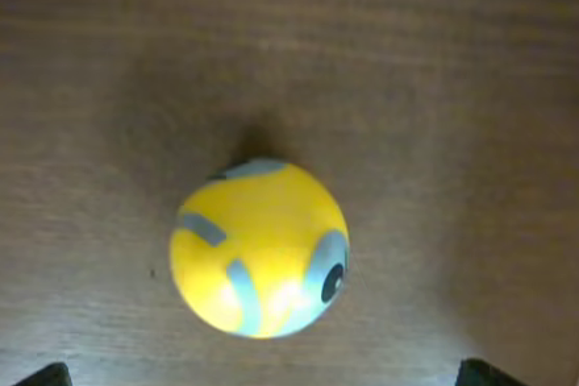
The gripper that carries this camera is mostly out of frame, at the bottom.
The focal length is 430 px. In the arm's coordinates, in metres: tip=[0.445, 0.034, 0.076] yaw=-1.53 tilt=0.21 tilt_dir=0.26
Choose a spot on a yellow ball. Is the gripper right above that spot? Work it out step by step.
Yellow ball: at (261, 245)
Where the gripper would land: (272, 325)
Offset right in the picture ≈ -0.003 m
Offset up in the picture ≈ 0.024 m
Picture right, in the arm's axes = (cos(yaw), sin(yaw)) = (cos(-1.53), sin(-1.53)) = (0.041, -0.999)
Picture up, in the arm's axes = (-sin(yaw), cos(yaw)) = (0.999, 0.041)
Move = offset right · picture right + offset up · picture up = -0.003 · (0.041, -0.999) + 0.024 · (0.999, 0.041) = (0.024, 0.004) m
Goal = tip + move = (0.445, 0.034) + (0.024, 0.004) = (0.469, 0.038) m
Length of the move = √(0.024² + 0.004²) = 0.024 m
Lined up (within 0.02 m)? 0.024 ≥ 0.02, so no
